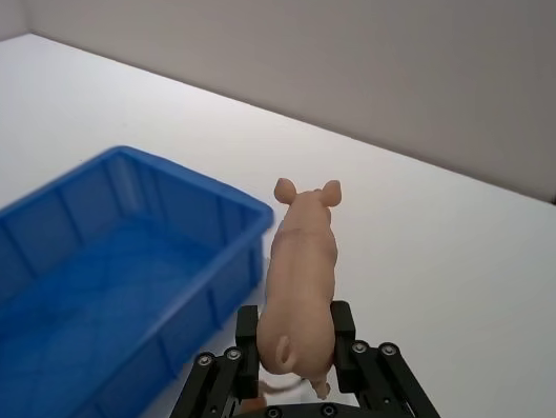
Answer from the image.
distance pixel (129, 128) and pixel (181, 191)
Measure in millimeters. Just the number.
244
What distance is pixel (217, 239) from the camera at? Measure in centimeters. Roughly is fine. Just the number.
36
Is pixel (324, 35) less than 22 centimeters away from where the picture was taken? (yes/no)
no
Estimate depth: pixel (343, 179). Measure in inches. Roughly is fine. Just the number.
18
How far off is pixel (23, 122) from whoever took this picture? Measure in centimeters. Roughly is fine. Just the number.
56
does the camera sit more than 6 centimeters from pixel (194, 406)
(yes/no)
yes
